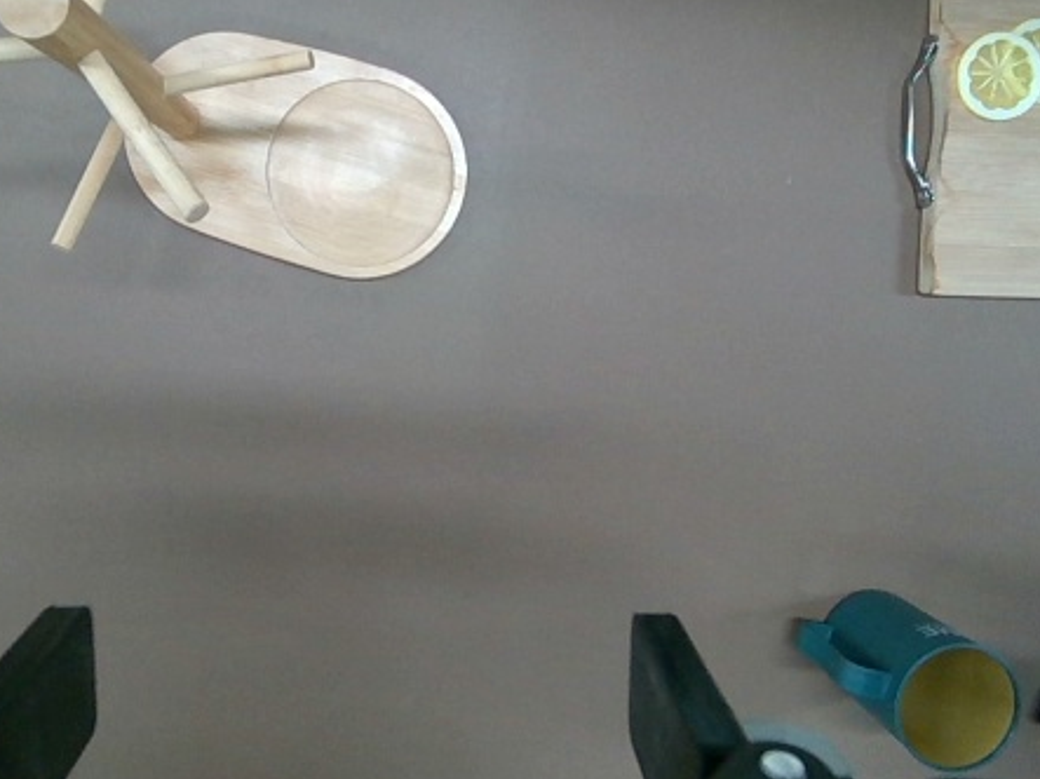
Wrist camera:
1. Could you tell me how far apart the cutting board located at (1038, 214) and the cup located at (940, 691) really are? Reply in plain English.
Measured point to point, the cutting board located at (1038, 214) and the cup located at (940, 691) are 32.6 centimeters apart.
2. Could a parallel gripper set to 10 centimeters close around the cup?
Yes.
